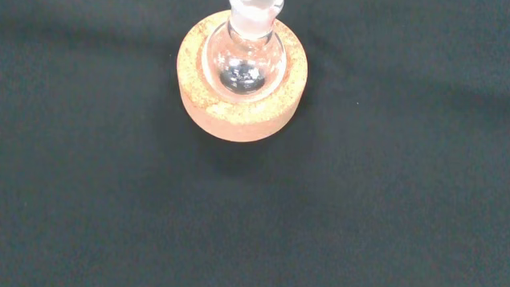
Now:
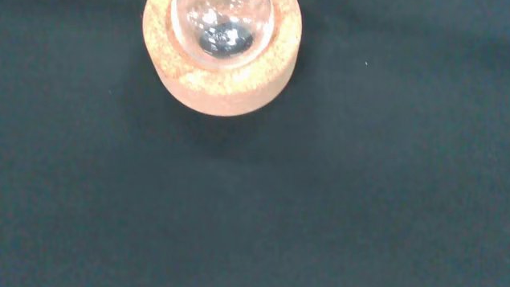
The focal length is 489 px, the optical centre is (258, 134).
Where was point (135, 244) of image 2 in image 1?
[161, 247]
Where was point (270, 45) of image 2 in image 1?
[281, 85]
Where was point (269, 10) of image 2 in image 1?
[281, 56]
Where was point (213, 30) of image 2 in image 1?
[235, 71]
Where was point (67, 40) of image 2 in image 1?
[107, 73]
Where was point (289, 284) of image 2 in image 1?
[290, 285]
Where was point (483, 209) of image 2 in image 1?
[452, 228]
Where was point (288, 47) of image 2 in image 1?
[296, 87]
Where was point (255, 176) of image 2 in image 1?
[264, 193]
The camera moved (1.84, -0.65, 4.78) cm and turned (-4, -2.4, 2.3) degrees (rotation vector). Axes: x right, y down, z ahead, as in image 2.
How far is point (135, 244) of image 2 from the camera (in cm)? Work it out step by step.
In image 1: (161, 247)
Lens distortion: small
With the camera's turn undone = (161, 247) rotated by (4, 2.4, -2.3) degrees = (187, 214)
Shift in x = 187 - 135 = 52 px
Pixels from centre = 187 - 258 = -71 px
Depth = (focal length * move right - pixels from centre * move ahead) / shift = (489 * 1.84 - (-71) * 4.78) / 52 = (899.76 - (-339.38)) / 52 = 1239.14 / 52 = 23.8 cm
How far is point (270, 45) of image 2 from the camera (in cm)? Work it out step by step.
In image 1: (281, 85)
Lens distortion: small
With the camera's turn undone = (281, 85) rotated by (4, 2.4, -2.3) degrees = (299, 49)
Shift in x = 299 - 270 = 29 px
Pixels from centre = 299 - 258 = 41 px
Depth = (focal length * move right - pixels from centre * move ahead) / shift = (489 * 1.84 - 41 * 4.78) / 29 = (899.76 - 195.98) / 29 = 703.78 / 29 = 24.3 cm
